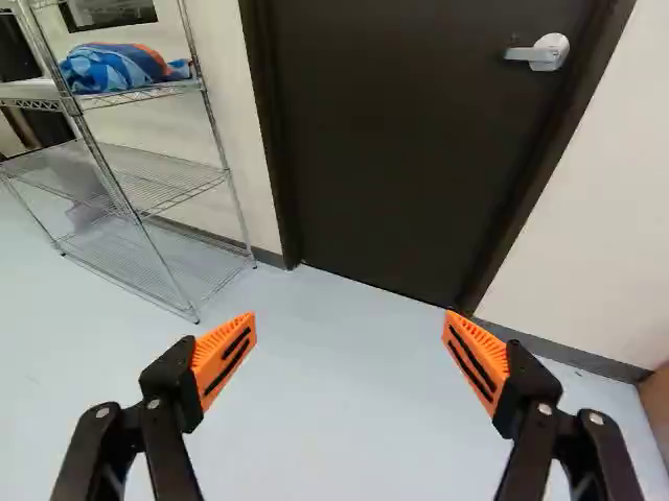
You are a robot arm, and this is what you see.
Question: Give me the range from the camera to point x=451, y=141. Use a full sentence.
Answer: The picture puts point x=451, y=141 at a depth of 84.1 centimeters.

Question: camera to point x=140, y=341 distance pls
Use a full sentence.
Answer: Point x=140, y=341 lies at roughly 107.6 centimeters from the camera.

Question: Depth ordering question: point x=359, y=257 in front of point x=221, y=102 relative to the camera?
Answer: Nope

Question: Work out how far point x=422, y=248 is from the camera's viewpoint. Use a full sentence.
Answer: Relative to the camera, point x=422, y=248 sits at a depth of 112.4 centimeters.

